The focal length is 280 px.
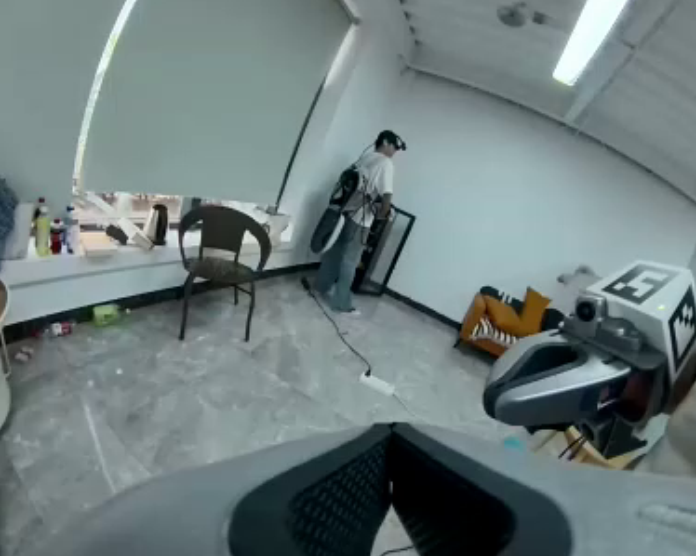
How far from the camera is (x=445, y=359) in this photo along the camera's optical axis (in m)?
2.40

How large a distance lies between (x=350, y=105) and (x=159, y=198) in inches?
76.13

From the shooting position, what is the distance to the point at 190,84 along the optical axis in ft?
4.79

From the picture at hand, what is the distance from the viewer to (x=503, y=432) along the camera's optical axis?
1617mm

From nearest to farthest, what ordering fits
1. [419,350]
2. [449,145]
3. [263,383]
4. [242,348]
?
[263,383], [242,348], [419,350], [449,145]

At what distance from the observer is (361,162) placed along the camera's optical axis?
2647mm

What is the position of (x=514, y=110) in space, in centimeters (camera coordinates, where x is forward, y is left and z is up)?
(263.1, -185.4, 199.5)

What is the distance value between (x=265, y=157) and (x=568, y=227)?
3211 mm

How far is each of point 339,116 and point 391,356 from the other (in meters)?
2.27

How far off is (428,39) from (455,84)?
61.3 cm

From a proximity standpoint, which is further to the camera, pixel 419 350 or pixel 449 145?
pixel 449 145

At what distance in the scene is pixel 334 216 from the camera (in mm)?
2743

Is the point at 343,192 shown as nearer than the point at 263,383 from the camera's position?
No

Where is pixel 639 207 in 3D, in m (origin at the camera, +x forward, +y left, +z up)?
(2.157, -3.300, 0.878)

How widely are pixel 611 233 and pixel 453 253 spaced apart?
191.8 cm

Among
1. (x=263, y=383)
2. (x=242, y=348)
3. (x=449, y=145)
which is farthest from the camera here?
(x=449, y=145)

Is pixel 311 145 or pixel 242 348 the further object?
pixel 311 145

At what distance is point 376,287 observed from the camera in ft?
10.99

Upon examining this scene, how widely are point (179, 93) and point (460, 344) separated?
3189 mm

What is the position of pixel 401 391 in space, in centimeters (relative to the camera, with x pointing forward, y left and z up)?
(179.5, -34.5, -77.5)

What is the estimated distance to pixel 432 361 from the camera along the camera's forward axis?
229.4cm

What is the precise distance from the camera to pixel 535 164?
8.592 ft

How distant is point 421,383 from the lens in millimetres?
1938
